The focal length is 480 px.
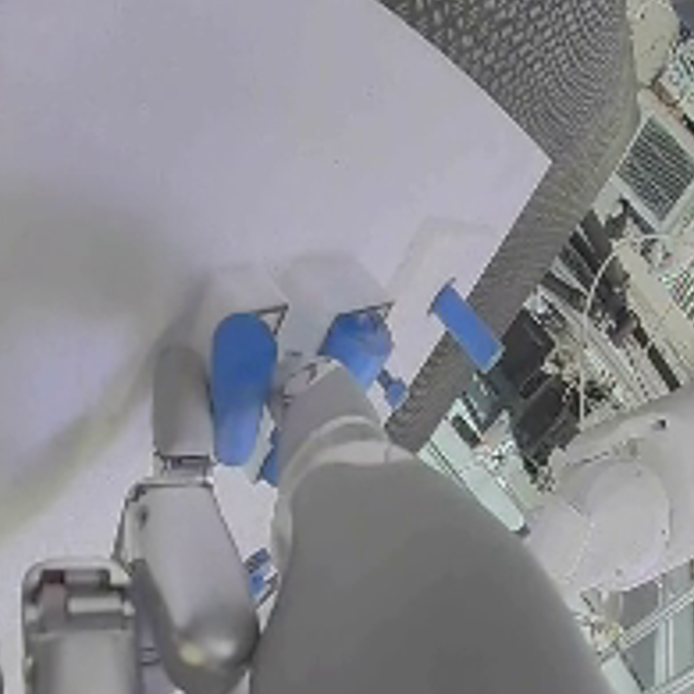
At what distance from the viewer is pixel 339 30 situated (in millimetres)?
108

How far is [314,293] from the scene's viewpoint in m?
0.143

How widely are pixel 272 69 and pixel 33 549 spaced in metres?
0.118

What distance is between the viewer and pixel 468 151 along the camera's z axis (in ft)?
0.666

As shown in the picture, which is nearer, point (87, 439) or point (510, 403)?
point (87, 439)

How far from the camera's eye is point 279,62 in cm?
9.9

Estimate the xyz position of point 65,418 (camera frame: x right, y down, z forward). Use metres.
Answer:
(-0.065, 0.011, 0.100)

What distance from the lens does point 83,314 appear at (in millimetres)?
91

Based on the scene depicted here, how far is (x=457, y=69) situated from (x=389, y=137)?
3.6 centimetres

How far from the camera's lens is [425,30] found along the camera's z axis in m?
0.134

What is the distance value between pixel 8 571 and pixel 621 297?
32.93 inches

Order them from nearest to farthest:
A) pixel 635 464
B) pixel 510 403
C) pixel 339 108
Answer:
pixel 339 108 → pixel 635 464 → pixel 510 403

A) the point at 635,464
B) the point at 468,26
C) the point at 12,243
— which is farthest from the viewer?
the point at 635,464

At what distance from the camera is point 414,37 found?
131mm

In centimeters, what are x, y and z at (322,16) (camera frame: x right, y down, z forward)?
(-0.4, -5.9, 10.1)

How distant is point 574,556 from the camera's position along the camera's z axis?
32.4cm

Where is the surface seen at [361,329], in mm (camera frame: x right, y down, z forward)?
(4, -4, 152)

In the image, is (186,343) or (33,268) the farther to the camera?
(186,343)

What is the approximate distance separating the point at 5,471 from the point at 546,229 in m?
0.469

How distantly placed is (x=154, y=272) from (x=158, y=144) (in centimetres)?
2.5

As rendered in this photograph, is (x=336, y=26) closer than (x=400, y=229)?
Yes

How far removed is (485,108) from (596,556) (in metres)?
0.273

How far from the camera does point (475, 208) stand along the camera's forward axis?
0.249m
